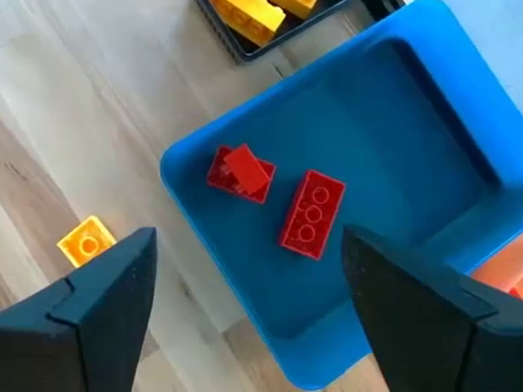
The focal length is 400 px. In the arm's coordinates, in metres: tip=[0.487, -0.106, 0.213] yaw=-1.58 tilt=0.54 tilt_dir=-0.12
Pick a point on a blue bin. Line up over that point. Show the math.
Blue bin: at (500, 163)
Spot straight below the gripper: (214, 243)
Error right in the image ≈ 0.251 m
Error up in the image ≈ 0.070 m
Image right, in the arm's axes = (cos(yaw), sin(yaw)) = (cos(-1.58), sin(-1.58)) = (-0.009, -1.000)
Image up, in the arm's axes = (-sin(yaw), cos(yaw)) = (1.000, -0.009)
Move = error right · image right + error up · image up = 0.251 · (-0.009, -1.000) + 0.070 · (1.000, -0.009) = (0.068, -0.252) m
Goal = tip + move = (0.487, -0.106) + (0.068, -0.252) = (0.555, -0.358) m
Length of the move = √(0.068² + (-0.252)²) = 0.261 m
Lined up already (within 0.02 m)? 0.261 ≥ 0.02, so no
